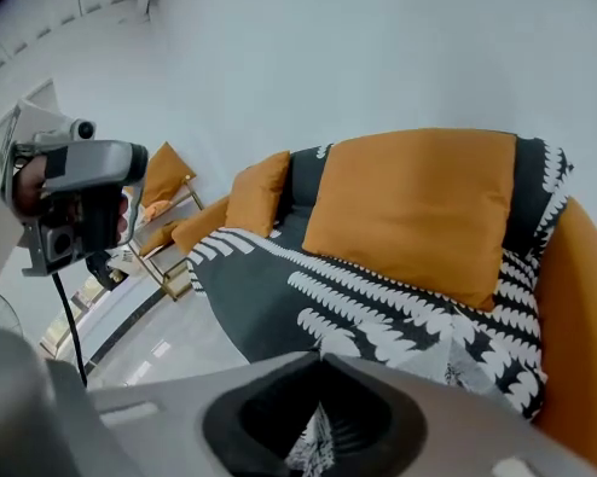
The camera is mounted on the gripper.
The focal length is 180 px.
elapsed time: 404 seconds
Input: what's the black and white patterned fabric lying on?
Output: it's draped over the orange sofa.
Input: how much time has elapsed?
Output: 404 seconds have elapsed.
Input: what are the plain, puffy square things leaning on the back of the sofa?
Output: cushions
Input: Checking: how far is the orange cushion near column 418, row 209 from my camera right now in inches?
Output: about 12.8 in
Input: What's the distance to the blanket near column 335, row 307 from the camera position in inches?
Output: about 14.1 in
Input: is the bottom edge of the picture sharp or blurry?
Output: pretty blurry
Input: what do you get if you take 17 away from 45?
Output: 28
